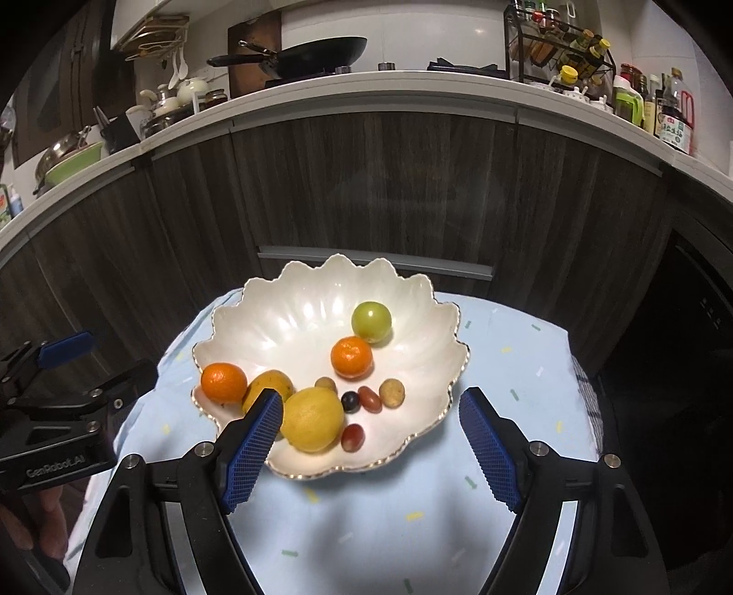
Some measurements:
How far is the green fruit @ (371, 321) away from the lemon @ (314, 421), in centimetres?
13.6 centimetres
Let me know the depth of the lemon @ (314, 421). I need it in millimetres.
217 millimetres
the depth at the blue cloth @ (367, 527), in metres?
0.191 metres
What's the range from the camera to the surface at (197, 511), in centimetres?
4.7 centimetres
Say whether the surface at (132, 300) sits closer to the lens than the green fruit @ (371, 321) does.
nope
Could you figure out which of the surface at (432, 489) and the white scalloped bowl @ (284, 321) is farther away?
the white scalloped bowl @ (284, 321)
